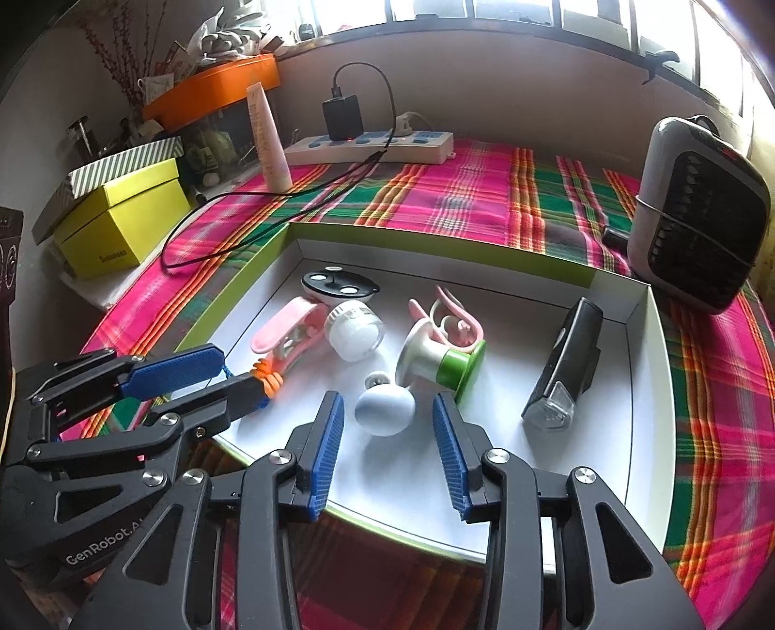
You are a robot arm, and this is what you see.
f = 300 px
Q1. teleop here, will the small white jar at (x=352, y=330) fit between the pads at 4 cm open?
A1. Yep.

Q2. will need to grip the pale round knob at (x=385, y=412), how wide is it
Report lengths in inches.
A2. About 0.9 in.

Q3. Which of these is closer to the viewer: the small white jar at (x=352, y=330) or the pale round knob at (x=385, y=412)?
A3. The pale round knob.

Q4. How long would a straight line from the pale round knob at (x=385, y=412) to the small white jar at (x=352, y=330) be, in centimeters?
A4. About 4.4 cm.

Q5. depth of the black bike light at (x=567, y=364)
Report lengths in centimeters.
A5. About 10.9 cm.

